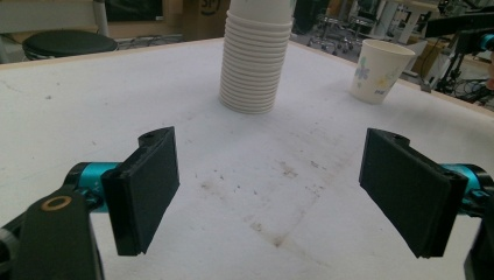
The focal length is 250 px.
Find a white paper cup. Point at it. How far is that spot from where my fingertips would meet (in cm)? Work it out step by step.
Where the fingertips would meet: at (268, 156), depth ≈ 11.4 cm
White paper cup: at (385, 57), depth ≈ 34.5 cm
Forward = object depth − fingertip depth = 34.5 − 11.4 = 23.1 cm
Right of the fingertips ≈ 18.0 cm
Down from the fingertips ≈ -12.0 cm
Distance = √(forward² + right² + down²) = √(23.1² + 18.0² + (-12.0)²) = 31.6 cm
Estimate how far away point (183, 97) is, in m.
0.312
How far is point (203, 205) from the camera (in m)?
0.183
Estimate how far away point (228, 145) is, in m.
0.247
